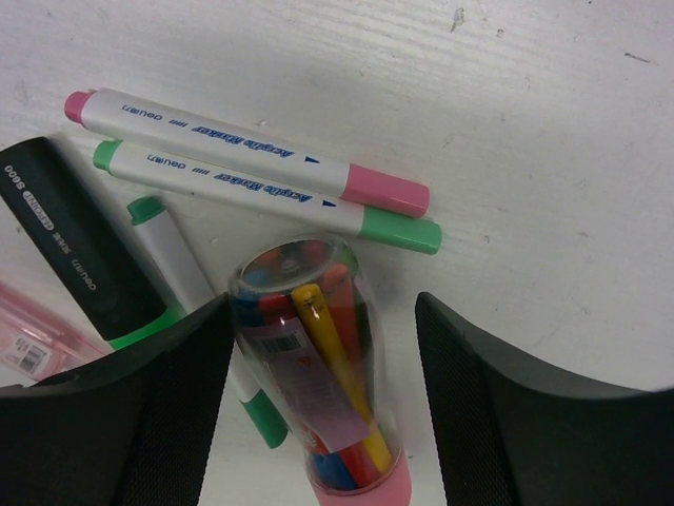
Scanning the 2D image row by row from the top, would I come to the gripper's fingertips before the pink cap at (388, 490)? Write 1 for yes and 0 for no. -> 1
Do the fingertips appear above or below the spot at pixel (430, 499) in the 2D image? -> above
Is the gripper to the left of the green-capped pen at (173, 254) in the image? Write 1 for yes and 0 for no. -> 0
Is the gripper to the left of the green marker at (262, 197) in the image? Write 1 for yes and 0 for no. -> 0
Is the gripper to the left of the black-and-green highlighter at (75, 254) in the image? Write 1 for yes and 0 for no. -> 0
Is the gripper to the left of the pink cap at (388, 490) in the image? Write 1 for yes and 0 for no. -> 1
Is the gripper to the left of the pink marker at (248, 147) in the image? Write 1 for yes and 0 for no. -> 0
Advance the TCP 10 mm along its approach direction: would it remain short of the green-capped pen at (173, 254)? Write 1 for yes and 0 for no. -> 1
